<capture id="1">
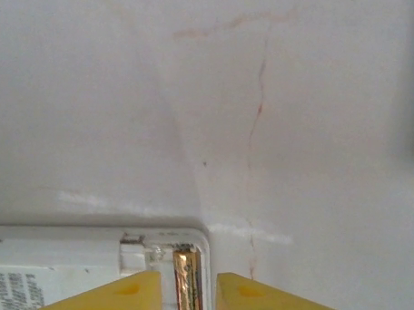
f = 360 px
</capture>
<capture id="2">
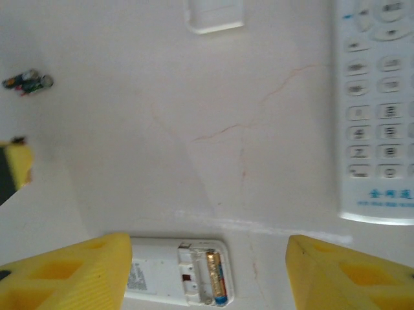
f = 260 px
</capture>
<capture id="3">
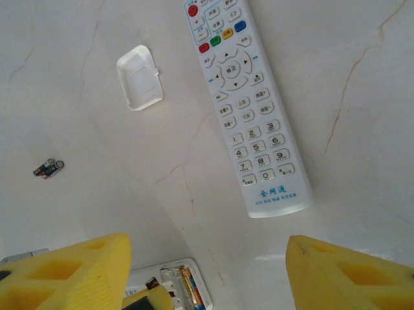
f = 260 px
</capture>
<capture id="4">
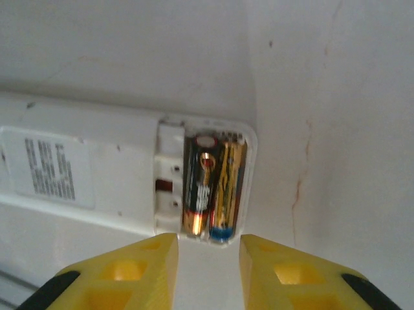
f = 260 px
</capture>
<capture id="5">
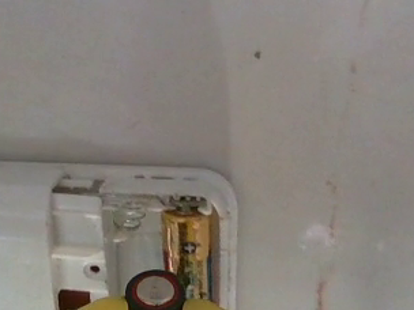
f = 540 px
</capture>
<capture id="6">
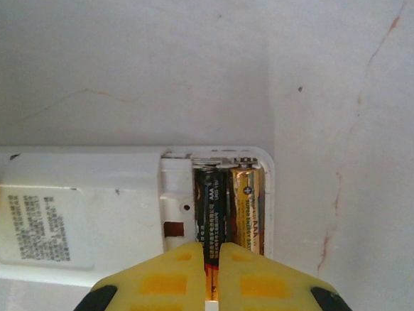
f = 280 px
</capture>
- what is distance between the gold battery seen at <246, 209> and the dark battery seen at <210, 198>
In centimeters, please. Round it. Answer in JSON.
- {"value_cm": 1}
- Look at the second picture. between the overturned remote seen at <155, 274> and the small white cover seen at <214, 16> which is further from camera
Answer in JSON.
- {"value": "overturned remote"}
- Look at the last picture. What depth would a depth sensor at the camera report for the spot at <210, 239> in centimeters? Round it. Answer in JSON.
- {"value_cm": 9}
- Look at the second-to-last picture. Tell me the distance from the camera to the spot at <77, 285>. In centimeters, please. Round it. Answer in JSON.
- {"value_cm": 11}
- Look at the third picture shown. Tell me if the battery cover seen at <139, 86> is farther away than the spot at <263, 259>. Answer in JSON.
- {"value": true}
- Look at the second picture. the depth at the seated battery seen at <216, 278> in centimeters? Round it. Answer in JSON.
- {"value_cm": 19}
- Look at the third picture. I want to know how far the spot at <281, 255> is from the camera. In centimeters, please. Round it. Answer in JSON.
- {"value_cm": 20}
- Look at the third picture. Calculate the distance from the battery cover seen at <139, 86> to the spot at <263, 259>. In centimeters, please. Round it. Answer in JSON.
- {"value_cm": 20}
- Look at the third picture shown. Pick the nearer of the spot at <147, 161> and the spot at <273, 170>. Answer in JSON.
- {"value": "spot at <273, 170>"}
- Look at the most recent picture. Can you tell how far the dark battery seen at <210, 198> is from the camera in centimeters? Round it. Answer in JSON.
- {"value_cm": 9}
